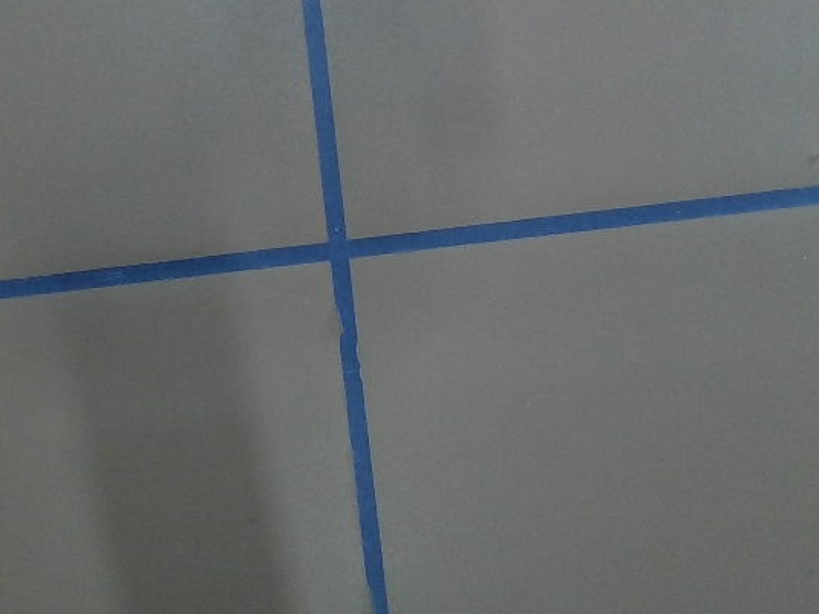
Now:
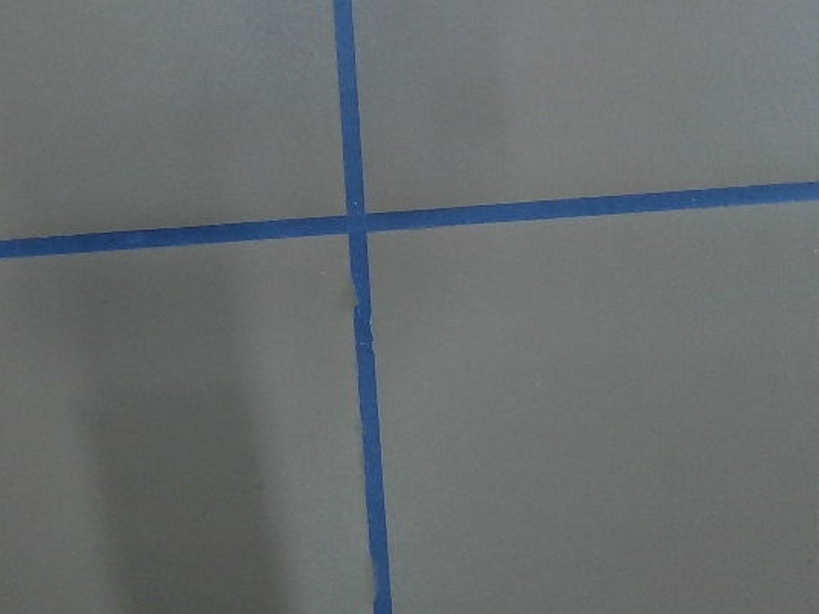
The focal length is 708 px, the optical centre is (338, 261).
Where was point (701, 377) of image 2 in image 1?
[694, 390]
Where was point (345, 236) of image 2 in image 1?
[327, 264]
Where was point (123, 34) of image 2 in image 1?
[92, 68]
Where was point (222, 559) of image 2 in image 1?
[219, 594]
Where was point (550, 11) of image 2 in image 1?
[526, 25]
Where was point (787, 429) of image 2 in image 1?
[783, 438]
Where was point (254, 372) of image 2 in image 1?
[242, 405]
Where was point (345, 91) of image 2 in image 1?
[320, 116]
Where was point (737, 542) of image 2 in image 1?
[736, 554]
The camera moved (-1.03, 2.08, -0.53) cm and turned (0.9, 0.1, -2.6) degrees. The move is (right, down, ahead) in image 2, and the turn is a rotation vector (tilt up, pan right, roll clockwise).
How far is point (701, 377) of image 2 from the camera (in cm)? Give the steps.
In image 1: (694, 390)
Lens distortion: small
Corrected for the turn = (694, 390) rotated by (-0.9, -0.1, 2.6) degrees = (687, 417)
Parallax in y = 417 - 377 = 40 px
Pixels from centre = 417 - 261 = 156 px
Depth = (focal length × move down - pixels from centre × move ahead) / parallax = (708 × 2.08 - 156 × (-0.53)) / 40 = (1472.64 - (-82.68)) / 40 = 1555.32 / 40 = 38.9 cm
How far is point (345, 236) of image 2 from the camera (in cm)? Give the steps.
In image 1: (327, 264)
Lens distortion: small
Corrected for the turn = (327, 264) rotated by (-0.9, -0.1, 2.6) degrees = (325, 275)
Parallax in y = 275 - 236 = 39 px
Pixels from centre = 275 - 261 = 14 px
Depth = (focal length × move down - pixels from centre × move ahead) / parallax = (708 × 2.08 - 14 × (-0.53)) / 39 = (1472.64 - (-7.42)) / 39 = 1480.06 / 39 = 38.0 cm
